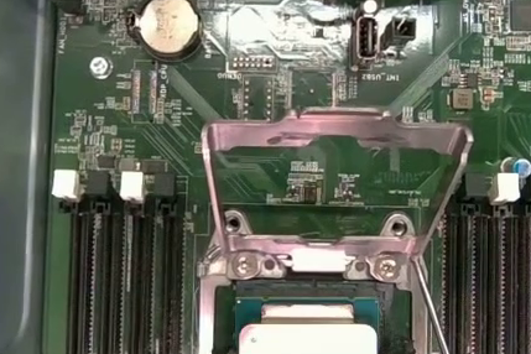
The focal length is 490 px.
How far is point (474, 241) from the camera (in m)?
0.163
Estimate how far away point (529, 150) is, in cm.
16.8
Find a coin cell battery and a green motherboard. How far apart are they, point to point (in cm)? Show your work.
Coin cell battery: at (167, 25), depth ≈ 16.3 cm
Green motherboard: at (258, 68), depth ≈ 16.9 cm
Gap in the image plane ≈ 3.3 cm
Depth gap = 16.9 − 16.3 = 0.6 cm
Straight-line distance = √(gap in the image plane² + depth gap²) = √(3.3² + 0.6²) = 3.4 cm
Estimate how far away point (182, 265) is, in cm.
16.3
